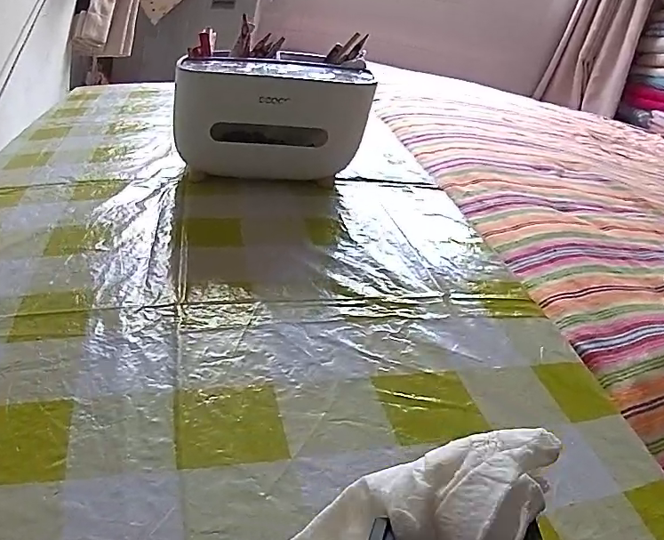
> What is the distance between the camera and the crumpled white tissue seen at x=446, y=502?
10.1 cm from the camera.
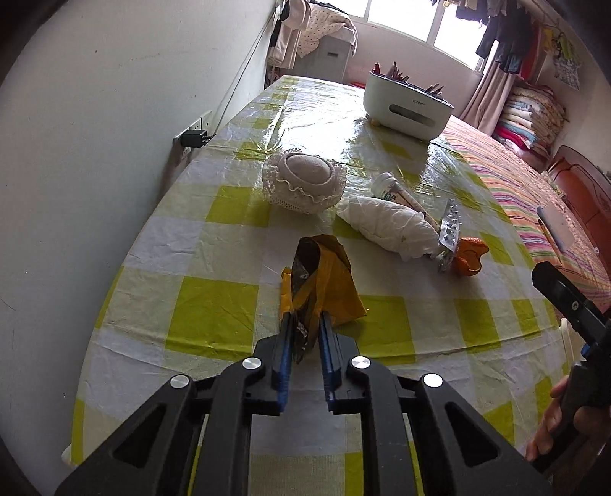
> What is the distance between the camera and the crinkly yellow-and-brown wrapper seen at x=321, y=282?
11.9 cm from the camera.
